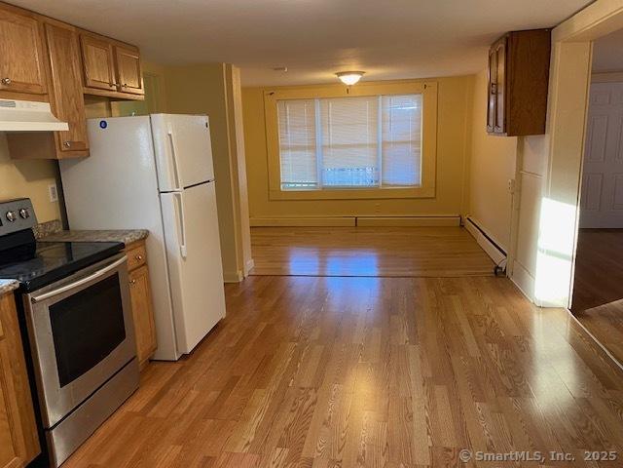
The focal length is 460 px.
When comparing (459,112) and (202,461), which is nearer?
(202,461)

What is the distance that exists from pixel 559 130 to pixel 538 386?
6.27 ft

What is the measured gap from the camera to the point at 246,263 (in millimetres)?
5066

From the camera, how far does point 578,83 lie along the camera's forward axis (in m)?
3.40

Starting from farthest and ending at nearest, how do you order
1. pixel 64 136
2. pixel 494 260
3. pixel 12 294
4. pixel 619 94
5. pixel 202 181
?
1. pixel 619 94
2. pixel 494 260
3. pixel 202 181
4. pixel 64 136
5. pixel 12 294

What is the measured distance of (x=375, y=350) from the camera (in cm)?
318

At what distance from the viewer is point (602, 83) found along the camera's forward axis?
632cm

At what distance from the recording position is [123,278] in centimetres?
262

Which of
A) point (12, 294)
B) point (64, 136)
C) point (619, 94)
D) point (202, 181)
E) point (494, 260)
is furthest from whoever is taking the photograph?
point (619, 94)

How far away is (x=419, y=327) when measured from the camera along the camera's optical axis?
354 cm

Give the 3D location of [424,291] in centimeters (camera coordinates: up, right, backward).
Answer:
(-53, 106, -434)

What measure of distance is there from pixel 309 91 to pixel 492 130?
142 inches

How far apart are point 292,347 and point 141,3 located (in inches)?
91.1

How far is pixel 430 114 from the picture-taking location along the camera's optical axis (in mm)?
6957

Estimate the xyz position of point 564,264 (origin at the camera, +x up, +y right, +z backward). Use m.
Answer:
(-0.24, 2.01, -3.69)

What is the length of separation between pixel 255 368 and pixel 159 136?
1.57 metres

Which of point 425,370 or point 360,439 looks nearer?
point 360,439

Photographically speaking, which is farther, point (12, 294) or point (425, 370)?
point (425, 370)

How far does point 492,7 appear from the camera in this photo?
2795 millimetres

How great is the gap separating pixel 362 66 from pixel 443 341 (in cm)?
323

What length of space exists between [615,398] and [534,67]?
2406 millimetres

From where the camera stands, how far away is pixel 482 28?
3.39 meters

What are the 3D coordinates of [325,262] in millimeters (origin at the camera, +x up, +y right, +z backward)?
(-337, 166, -5453)
